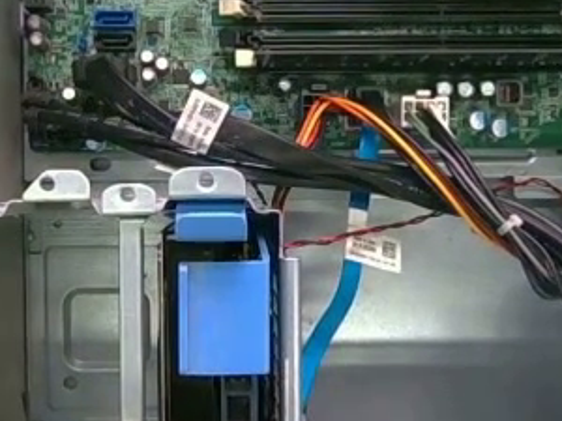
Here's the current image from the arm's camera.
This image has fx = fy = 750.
The camera sees the spot at (263, 208) at a depth of 17.9 centimeters.
Comparing the spot at (319, 169) and the spot at (158, 328), the smaller distance from the camera belongs to the spot at (158, 328).
The z-distance from the camera to the spot at (143, 161) is 31.8 centimeters.
Measured in 3D, the distance from the spot at (143, 161) to the spot at (160, 227) is 14.7 centimeters.
Measured from the camera, the spot at (444, 23) is 31.1 centimeters away.
From where the picture was taken, the spot at (212, 12) is about 30.8 centimeters away.
From the lens, the spot at (160, 227) is about 17.7 centimeters away.
